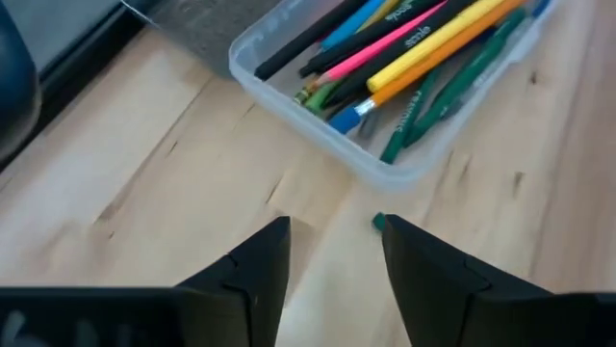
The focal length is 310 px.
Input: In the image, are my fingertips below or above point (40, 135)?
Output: Below.
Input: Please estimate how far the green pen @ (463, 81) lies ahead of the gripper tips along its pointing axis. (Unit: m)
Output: 0.092 meters.
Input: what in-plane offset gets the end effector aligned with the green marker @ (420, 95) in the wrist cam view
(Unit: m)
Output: Right 0.054 meters, then up 0.038 meters.
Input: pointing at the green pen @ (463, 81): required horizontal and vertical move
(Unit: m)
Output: Right 0.078 meters, then up 0.046 meters.
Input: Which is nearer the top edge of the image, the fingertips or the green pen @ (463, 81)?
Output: The green pen @ (463, 81).
